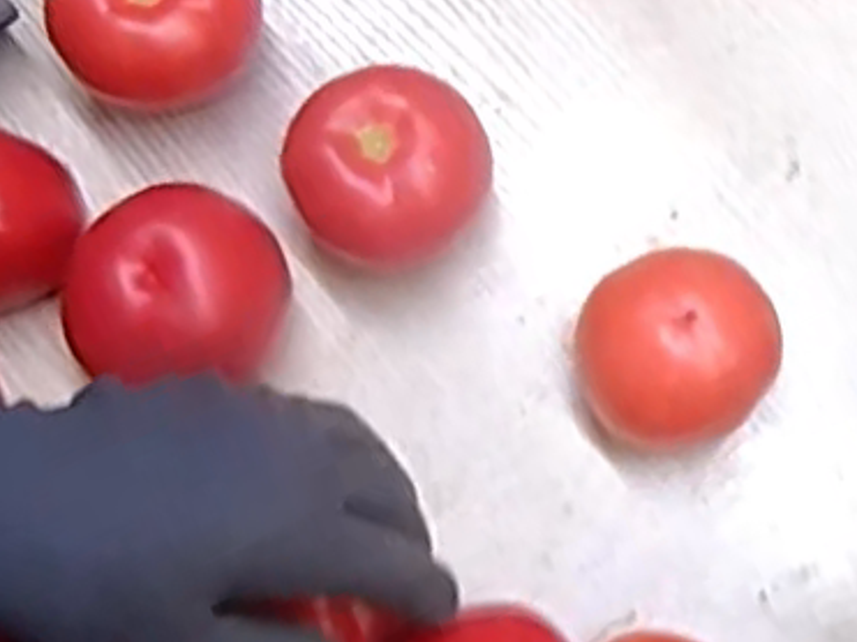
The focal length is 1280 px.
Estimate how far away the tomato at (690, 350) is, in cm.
45.0
